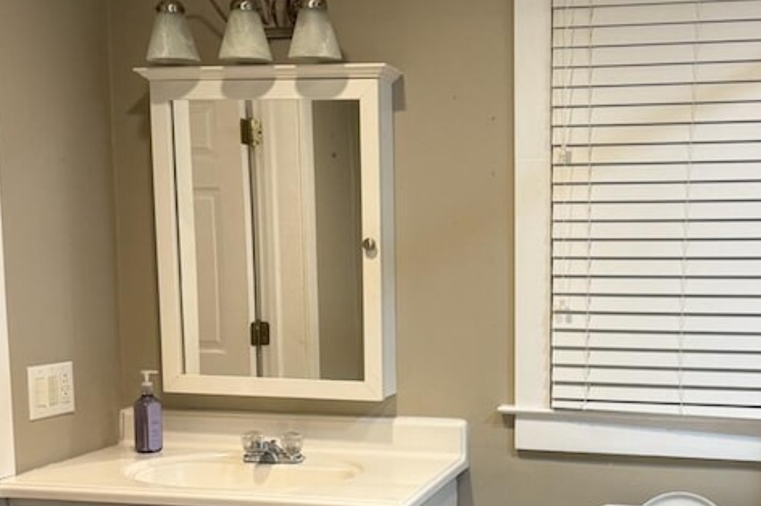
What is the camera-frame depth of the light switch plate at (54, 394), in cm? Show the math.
Edge pixels: (50, 363), (50, 418)
Real span across the view ≈ 13.1 cm
Span in pixels = 418 − 363 = 55 px
Focal length ≈ 1080 px
Distance = focal length × real span ÷ span in pixels = 1080 × 13.1 ÷ 55 = 257.2 cm
